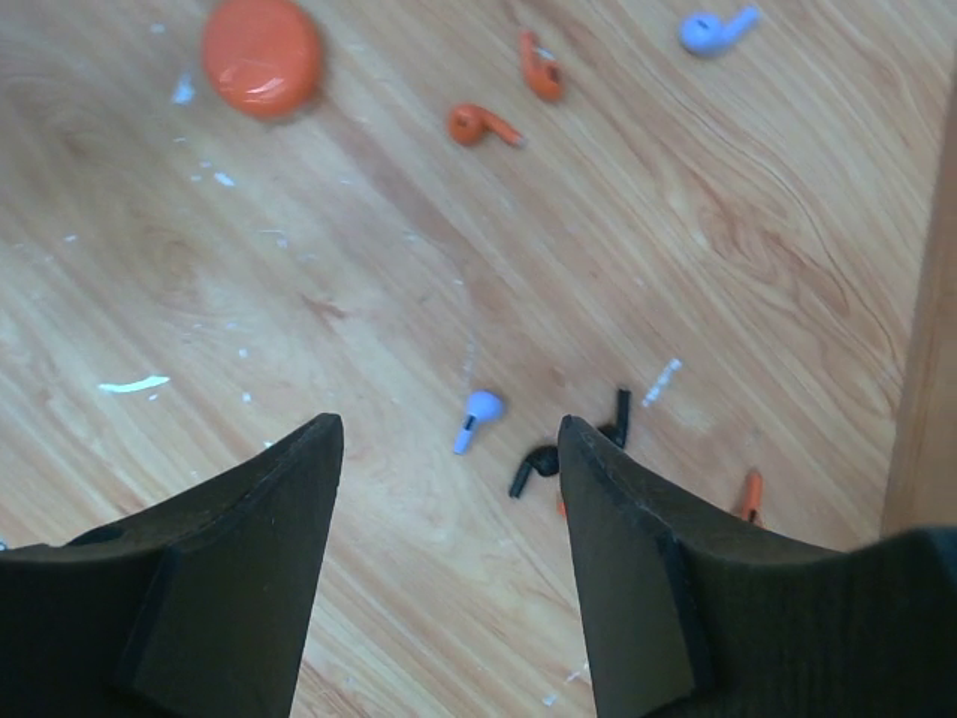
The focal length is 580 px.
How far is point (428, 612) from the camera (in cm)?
28.8
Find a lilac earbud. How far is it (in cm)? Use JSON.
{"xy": [706, 36], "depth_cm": 24.1}
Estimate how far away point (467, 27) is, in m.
0.251
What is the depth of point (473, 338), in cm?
26.9
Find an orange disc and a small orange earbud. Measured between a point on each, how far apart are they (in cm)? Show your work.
Orange disc: at (260, 44), depth ~ 23.5 cm
Small orange earbud: at (470, 120), depth ~ 24.7 cm
Difference in the image plane ~ 9.0 cm
Depth difference = 24.7 - 23.5 = 1.2 cm
Distance = sqrt(difference in the image plane**2 + depth difference**2) = sqrt(9.0**2 + 1.2**2) = 9.1 cm
